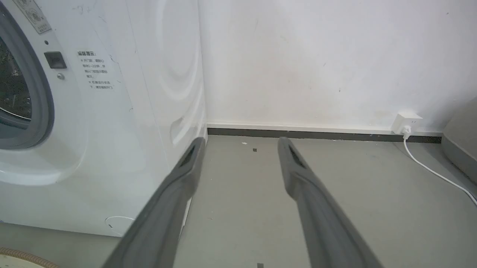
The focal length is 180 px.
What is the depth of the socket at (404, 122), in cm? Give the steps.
Actual size ≈ 10.5 cm
Edge pixels: (395, 118), (416, 129)
Apparent size = √((416 − 395)² + (129 − 118)²) = 24 px
Distance = focal length × actual size / apparent size = 180 × 10.5 / 24 = 78.8 cm
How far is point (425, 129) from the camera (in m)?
0.846
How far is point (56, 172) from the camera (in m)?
0.356
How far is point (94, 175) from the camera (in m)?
0.331
